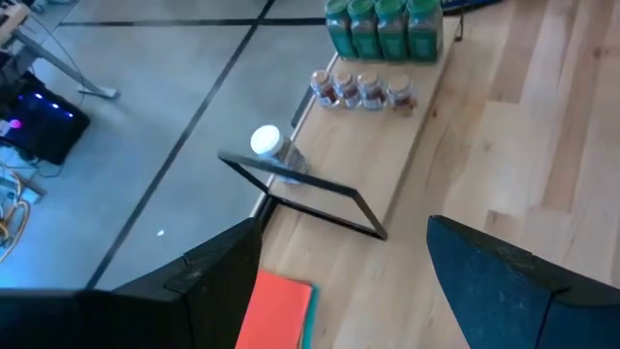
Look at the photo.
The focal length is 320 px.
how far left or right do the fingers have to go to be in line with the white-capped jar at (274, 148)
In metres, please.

Something like 0.061 m left.

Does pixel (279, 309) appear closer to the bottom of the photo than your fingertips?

Yes.

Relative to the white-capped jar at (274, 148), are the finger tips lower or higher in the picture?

The finger tips are lower in the picture.

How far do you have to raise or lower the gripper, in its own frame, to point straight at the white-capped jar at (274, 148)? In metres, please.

The gripper should go 0.051 m down.

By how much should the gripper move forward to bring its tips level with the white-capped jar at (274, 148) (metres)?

0.309 m in the pointing direction.

